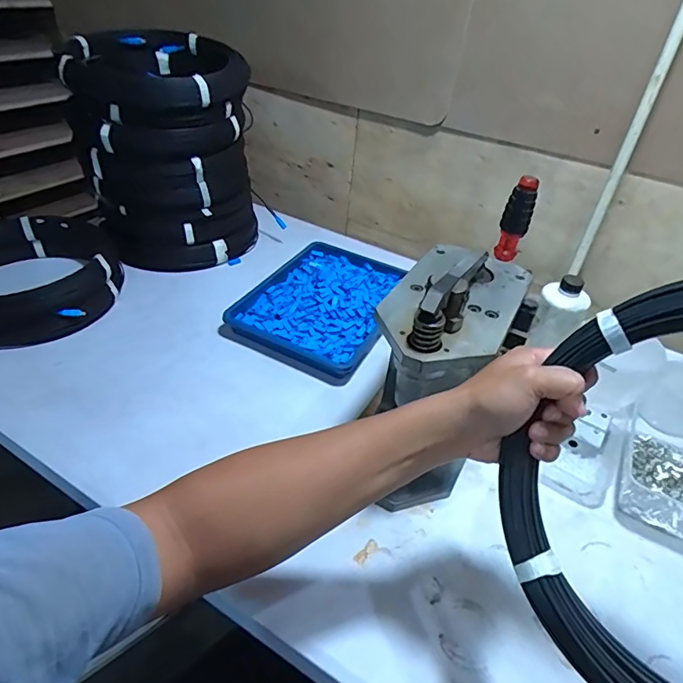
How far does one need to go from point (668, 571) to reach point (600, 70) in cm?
77.2

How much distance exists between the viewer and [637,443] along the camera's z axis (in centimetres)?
66.4

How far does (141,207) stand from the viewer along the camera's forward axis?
810 millimetres

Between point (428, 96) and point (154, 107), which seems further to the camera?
point (428, 96)

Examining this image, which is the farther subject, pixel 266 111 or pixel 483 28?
pixel 266 111

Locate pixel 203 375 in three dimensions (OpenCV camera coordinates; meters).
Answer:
(-0.209, 0.052, 0.718)

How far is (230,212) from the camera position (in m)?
0.91

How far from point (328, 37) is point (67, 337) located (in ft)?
2.65

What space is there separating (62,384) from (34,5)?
38.40 inches

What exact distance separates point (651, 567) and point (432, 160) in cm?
79.3

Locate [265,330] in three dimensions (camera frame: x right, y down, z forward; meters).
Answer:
(-0.124, -0.017, 0.779)

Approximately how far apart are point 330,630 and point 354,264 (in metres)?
0.65

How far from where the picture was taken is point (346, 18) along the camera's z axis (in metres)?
0.98

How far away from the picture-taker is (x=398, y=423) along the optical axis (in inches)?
14.69

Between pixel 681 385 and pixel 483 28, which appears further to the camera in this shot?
pixel 483 28

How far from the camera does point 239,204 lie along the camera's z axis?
913 mm

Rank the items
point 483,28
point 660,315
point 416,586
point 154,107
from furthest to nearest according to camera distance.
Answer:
point 483,28 → point 154,107 → point 416,586 → point 660,315

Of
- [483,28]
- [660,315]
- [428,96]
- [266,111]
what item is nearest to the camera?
[660,315]

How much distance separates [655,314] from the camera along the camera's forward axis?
32.8 cm

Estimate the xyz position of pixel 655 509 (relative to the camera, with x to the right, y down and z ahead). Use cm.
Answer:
(39.2, 20.9, 59.3)

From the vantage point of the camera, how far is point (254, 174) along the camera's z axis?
1242 mm

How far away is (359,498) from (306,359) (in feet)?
1.27

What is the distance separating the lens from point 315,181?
1.19 meters
